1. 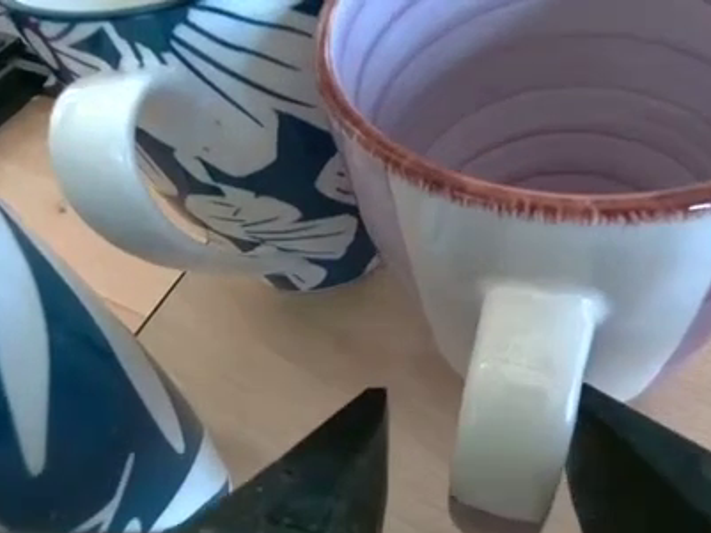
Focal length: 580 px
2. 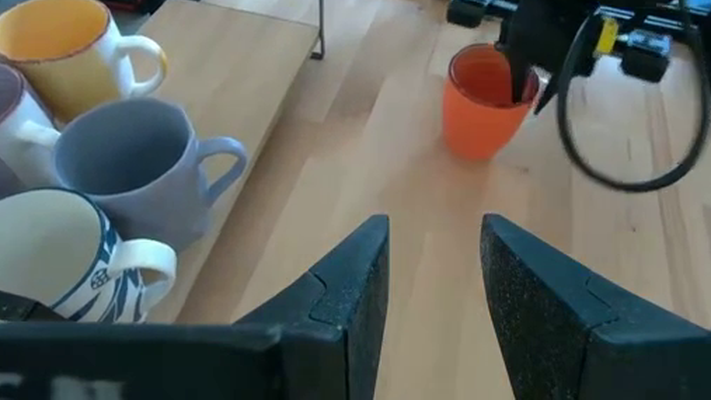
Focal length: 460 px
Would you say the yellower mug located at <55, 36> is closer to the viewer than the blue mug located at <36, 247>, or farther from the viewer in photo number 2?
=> farther
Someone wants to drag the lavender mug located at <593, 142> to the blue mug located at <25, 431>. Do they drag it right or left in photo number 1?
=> left
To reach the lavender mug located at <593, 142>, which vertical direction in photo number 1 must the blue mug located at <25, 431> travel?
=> up
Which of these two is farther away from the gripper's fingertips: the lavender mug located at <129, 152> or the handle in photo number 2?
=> lavender mug
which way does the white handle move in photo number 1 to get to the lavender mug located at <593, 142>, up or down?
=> up
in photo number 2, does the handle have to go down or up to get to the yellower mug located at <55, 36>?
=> up
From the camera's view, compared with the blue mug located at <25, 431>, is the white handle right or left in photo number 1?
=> right
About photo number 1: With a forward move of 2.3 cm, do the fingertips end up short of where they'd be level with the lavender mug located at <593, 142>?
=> Yes
